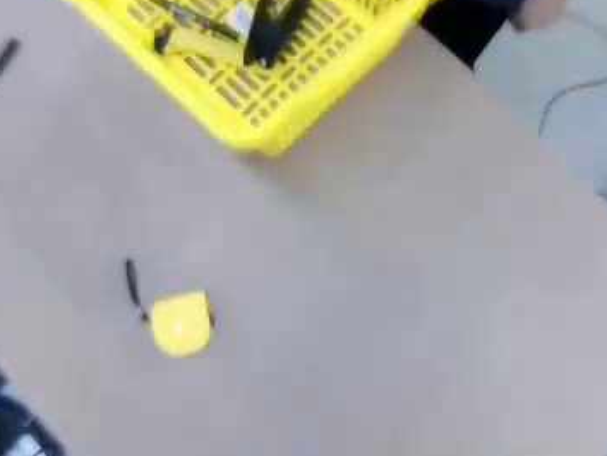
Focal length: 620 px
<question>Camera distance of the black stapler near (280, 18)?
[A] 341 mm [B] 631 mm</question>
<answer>[B] 631 mm</answer>
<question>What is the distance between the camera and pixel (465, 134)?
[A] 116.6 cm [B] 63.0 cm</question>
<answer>[B] 63.0 cm</answer>
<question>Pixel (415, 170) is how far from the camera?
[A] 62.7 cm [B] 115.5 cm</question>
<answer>[A] 62.7 cm</answer>
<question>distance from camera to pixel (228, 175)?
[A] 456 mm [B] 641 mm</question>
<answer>[B] 641 mm</answer>
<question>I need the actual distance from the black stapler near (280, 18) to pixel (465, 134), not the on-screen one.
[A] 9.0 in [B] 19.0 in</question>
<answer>[A] 9.0 in</answer>
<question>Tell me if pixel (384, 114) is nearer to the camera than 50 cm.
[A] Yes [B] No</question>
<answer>[B] No</answer>
